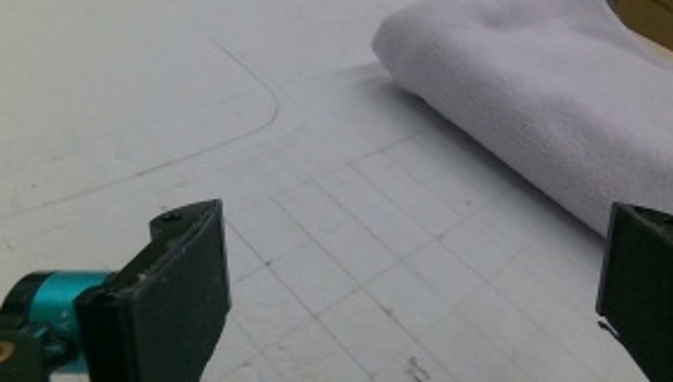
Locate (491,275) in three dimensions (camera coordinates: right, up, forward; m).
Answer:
(0.055, -0.030, 0.178)

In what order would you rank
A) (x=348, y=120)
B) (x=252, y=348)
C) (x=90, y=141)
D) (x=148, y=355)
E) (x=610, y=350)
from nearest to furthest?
(x=148, y=355), (x=252, y=348), (x=610, y=350), (x=90, y=141), (x=348, y=120)

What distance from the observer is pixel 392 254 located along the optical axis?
0.18 m

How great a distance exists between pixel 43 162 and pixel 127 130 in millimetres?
32

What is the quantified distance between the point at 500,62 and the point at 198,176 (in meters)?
0.14

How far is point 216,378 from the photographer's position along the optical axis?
0.13m

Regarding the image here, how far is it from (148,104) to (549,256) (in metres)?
0.17

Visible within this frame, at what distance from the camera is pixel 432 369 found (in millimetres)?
145

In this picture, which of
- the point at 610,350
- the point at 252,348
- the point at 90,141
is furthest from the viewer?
the point at 90,141

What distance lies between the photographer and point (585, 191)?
194 millimetres

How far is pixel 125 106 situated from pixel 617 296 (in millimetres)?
187

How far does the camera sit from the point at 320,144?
0.21 metres

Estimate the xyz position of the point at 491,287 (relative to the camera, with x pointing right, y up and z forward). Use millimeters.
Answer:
(54, -34, 174)

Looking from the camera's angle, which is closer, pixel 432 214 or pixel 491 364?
pixel 491 364

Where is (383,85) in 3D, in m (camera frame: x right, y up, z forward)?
(0.024, 0.054, 0.264)

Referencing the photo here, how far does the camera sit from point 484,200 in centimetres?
21.0

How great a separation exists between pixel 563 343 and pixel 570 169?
0.232 ft

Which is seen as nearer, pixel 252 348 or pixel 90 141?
pixel 252 348

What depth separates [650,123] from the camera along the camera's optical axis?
0.21 metres

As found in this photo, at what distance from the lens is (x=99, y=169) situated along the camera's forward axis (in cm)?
17.9

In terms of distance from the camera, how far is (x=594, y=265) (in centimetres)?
19.3

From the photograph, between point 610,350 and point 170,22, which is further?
point 170,22

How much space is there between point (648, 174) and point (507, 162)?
0.06 m
